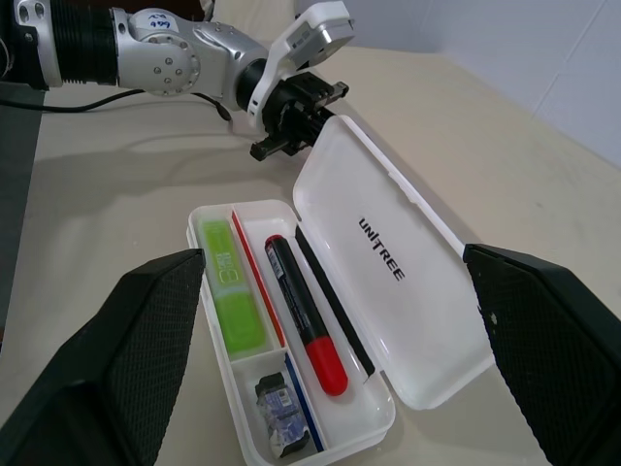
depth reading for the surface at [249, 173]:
38.8 cm
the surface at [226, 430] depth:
21.0 cm
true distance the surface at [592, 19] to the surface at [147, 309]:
81.0 cm
